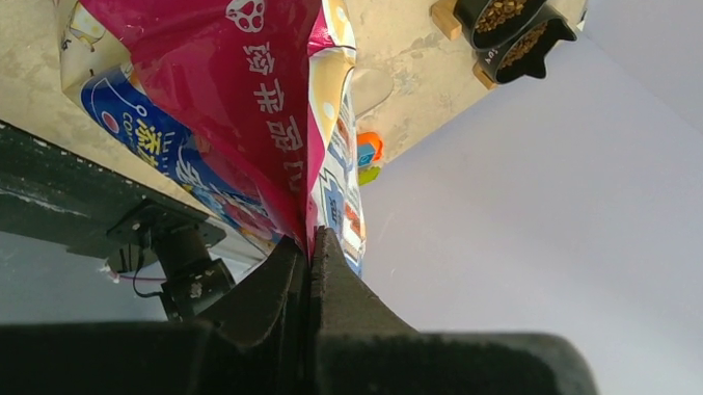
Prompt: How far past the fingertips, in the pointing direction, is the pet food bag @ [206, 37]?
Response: The forward offset of the pet food bag @ [206, 37] from the gripper's fingertips along the tool axis is 2.2 in.

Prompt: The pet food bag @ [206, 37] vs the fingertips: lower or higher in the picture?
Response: The pet food bag @ [206, 37] is higher in the picture.

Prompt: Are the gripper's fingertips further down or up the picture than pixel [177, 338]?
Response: In the picture, the gripper's fingertips appear further up.

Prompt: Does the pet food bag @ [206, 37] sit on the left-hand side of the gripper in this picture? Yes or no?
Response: Yes.

